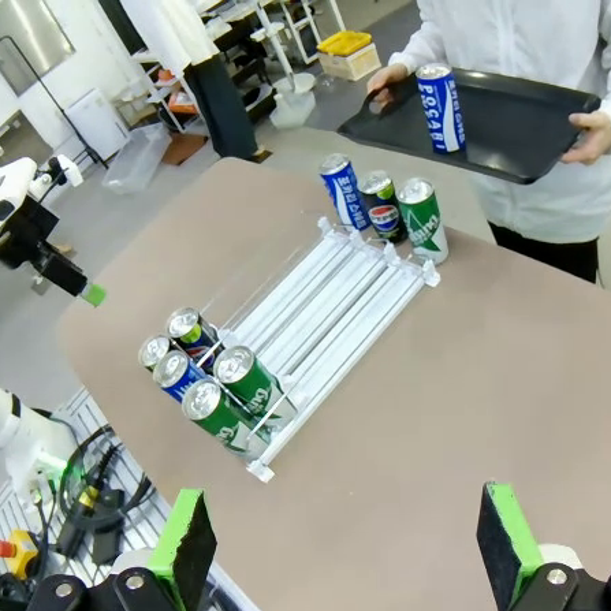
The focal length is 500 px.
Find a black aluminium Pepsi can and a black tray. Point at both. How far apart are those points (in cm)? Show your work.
Black aluminium Pepsi can: at (377, 187), depth ≈ 69.6 cm
Black tray: at (521, 130), depth ≈ 59.6 cm
Difference in the image plane ≈ 19.7 cm
Depth difference = 69.6 - 59.6 = 10.0 cm
Straight-line distance = √(difference in the image plane² + depth difference²) = √(19.7² + 10.0²) = 22.1 cm
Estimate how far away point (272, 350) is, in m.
0.727
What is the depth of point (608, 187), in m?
0.770
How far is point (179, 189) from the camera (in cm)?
288.1
